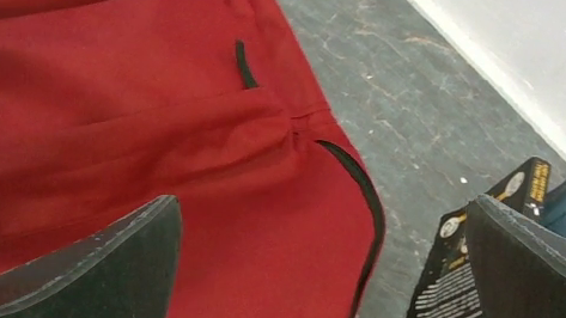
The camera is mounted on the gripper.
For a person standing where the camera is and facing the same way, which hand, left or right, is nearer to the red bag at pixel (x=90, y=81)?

left

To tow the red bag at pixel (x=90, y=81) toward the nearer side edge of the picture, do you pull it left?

yes

